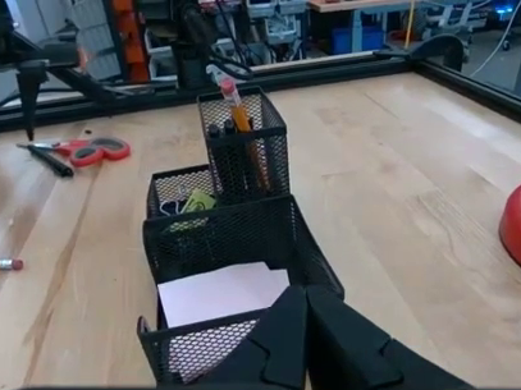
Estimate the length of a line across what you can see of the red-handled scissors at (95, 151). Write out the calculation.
Physical size ≈ 8.6 cm
Opposite edges: (62, 155), (130, 148)
Size in the image = √((130 - 62)² + (155 - 148)²) = 68 px
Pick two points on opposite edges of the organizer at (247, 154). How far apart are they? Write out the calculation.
Physical size ≈ 5.0 cm
Opposite edges: (208, 151), (286, 136)
Size in the image = √((286 - 208)² + (151 - 136)²) = 79 px
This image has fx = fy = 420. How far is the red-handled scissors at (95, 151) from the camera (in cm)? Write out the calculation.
Depth = focal length × physical size / size in the image = 420 × 8.6 / 68 = 53.1 cm
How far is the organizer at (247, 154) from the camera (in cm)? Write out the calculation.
Depth = focal length × physical size / size in the image = 420 × 5.0 / 79 = 26.6 cm
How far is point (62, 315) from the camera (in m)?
0.282
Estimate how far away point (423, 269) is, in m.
0.286
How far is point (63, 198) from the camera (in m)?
0.421
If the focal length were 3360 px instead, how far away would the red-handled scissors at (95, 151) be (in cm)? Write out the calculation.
Depth = focal length × physical size / size in the image = 3360 × 8.6 / 68 = 424.9 cm
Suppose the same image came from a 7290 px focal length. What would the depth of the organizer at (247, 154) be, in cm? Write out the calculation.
Depth = focal length × physical size / size in the image = 7290 × 5.0 / 79 = 461.4 cm
